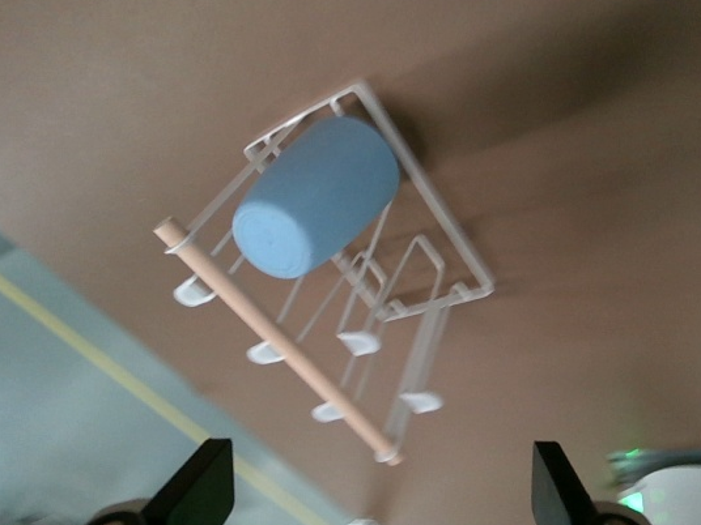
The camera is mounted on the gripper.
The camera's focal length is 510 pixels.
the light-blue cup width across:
7.0 cm.
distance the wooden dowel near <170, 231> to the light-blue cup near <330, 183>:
9.5 cm.
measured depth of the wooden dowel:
28.2 cm.
